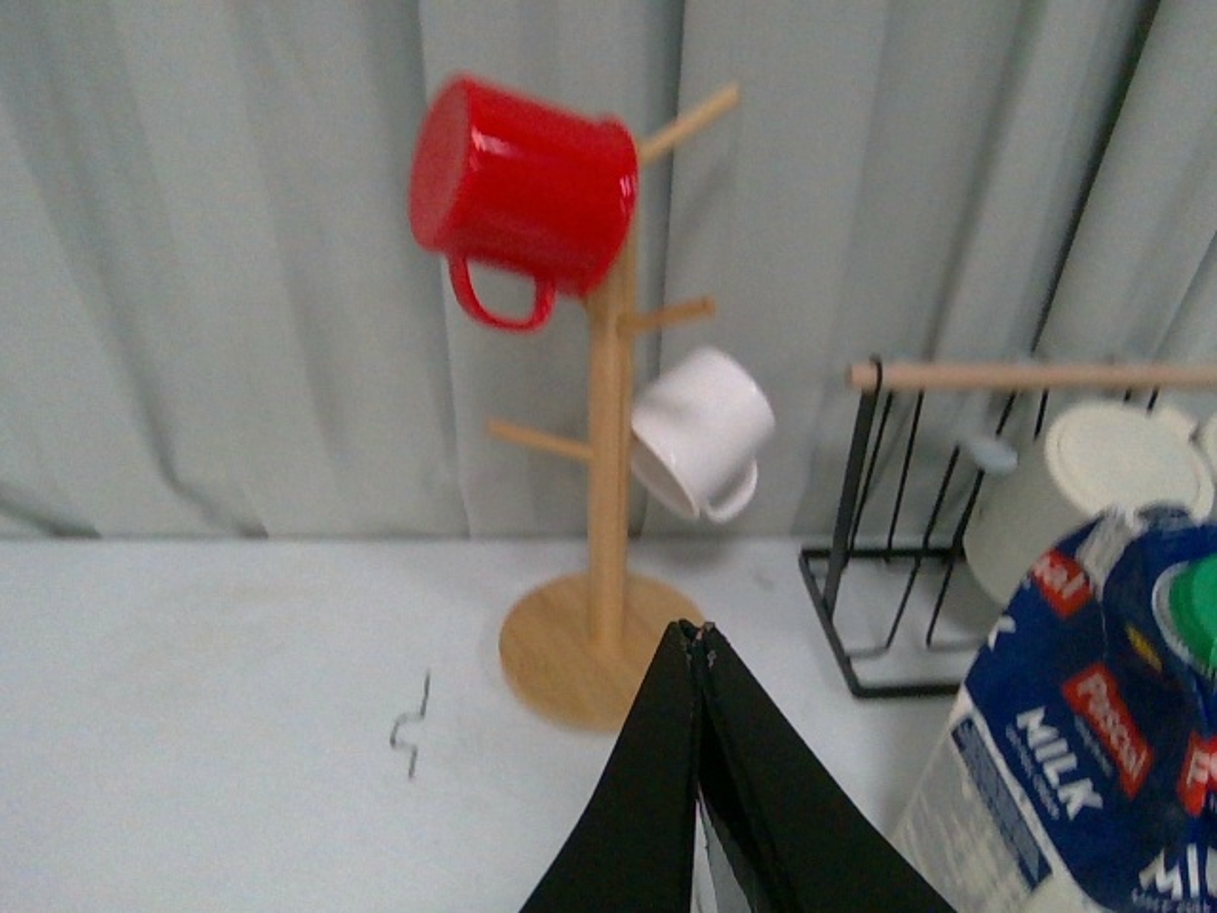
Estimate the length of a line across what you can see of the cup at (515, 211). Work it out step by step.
Actual span ~ 8.4 cm
Endpoints: (412, 181), (621, 243)
Span in the image = sqrt((621 - 412)**2 + (243 - 181)**2) = 218 px
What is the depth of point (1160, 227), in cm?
41.0
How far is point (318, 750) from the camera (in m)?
0.393
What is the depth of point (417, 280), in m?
0.418
